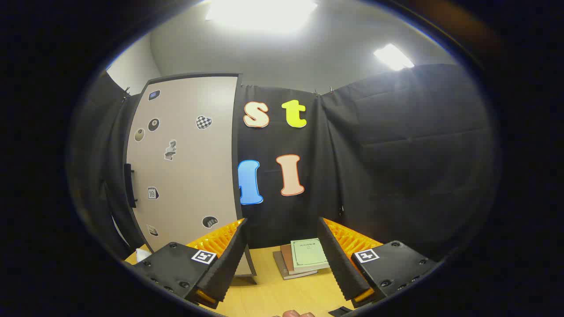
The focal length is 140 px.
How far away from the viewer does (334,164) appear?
3.027ft

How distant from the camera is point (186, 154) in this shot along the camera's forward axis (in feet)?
1.044

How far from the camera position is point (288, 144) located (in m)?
0.982

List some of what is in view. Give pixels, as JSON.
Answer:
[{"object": "table", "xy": [272, 295]}]

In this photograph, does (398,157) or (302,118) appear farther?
(302,118)

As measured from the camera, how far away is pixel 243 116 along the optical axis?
906 mm

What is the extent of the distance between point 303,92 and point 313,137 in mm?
515

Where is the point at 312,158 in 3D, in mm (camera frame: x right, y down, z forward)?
(212, -27, 988)

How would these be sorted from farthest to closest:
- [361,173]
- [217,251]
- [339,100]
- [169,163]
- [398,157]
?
[339,100], [361,173], [398,157], [169,163], [217,251]

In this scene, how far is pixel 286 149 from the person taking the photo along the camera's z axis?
0.967 m

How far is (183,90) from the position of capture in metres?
0.315

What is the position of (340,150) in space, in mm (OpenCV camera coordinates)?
(393, -91, 904)

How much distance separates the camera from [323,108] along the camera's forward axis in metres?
1.085

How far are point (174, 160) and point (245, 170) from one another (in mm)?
540

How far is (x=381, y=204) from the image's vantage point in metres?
0.615

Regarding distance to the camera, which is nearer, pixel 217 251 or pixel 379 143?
pixel 217 251

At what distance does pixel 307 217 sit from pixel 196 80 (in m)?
1.036

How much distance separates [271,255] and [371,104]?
1194 millimetres
